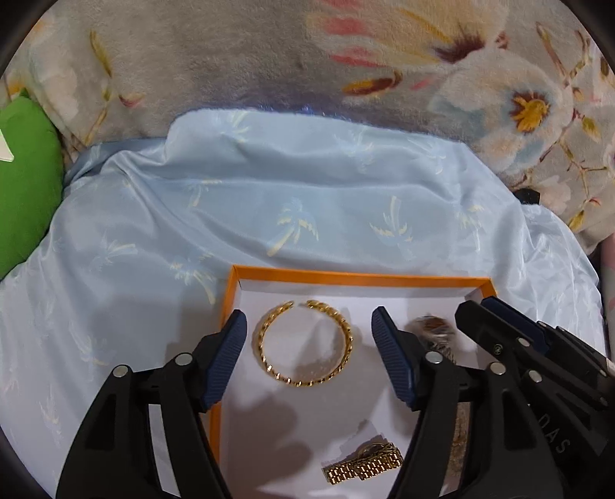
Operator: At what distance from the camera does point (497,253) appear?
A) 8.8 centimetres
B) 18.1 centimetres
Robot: B)
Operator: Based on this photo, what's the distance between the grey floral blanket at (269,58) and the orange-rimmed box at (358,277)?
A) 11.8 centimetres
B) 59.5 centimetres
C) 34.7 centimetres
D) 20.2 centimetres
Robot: D)
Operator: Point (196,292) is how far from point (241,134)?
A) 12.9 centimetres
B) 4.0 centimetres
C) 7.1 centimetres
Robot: A)
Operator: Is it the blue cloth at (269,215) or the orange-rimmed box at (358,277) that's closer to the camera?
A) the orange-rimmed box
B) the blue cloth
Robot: A)
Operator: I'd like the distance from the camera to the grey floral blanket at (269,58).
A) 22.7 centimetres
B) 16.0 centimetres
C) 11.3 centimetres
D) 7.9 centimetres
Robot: B)
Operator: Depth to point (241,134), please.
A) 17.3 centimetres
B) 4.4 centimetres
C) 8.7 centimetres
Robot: A)
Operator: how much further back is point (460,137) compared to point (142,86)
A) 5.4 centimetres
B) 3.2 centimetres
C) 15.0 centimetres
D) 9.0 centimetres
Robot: A)
